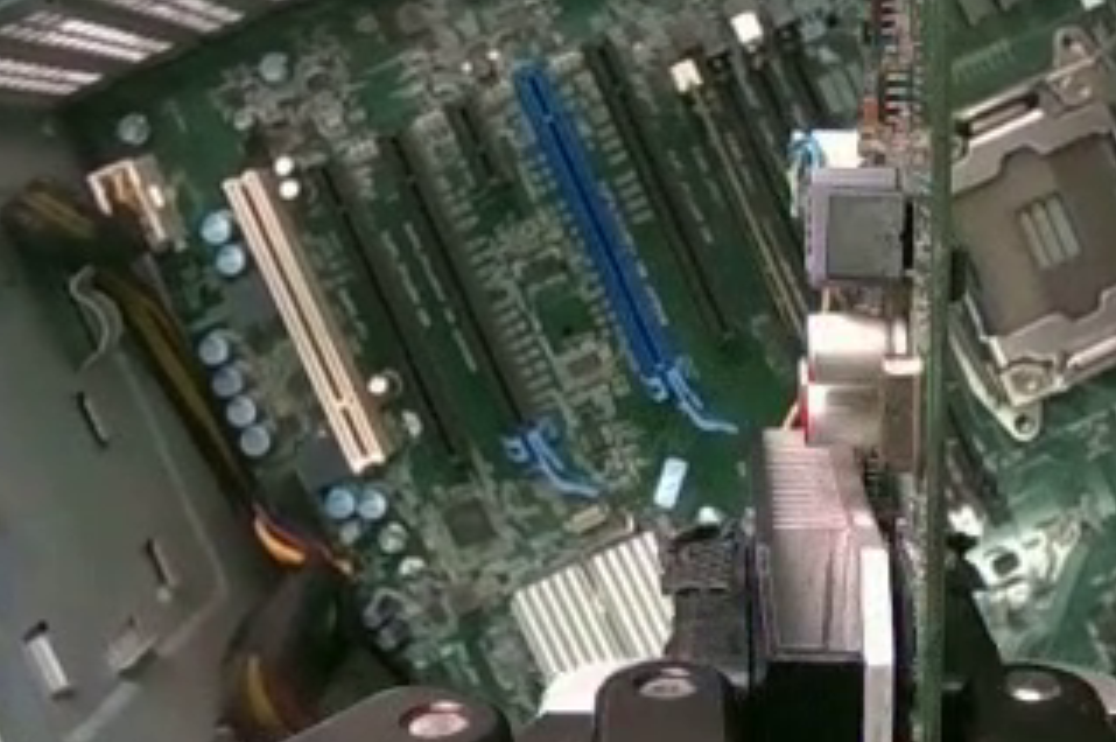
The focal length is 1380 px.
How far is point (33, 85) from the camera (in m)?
0.340
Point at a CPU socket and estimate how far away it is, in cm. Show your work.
Location: (1075, 222)
Opposite edges: (1017, 88), (1108, 367)
Apparent span = sqrt((1108 - 1017)**2 + (367 - 88)**2) = 293 px
Real span ~ 8.3 cm
Distance from the camera = focal length * real span / apparent span = 1380 * 8.3 / 293 = 39.1 cm
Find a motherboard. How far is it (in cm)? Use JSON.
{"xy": [491, 274], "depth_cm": 38.3}
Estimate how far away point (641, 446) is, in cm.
38.6
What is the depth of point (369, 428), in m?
0.367
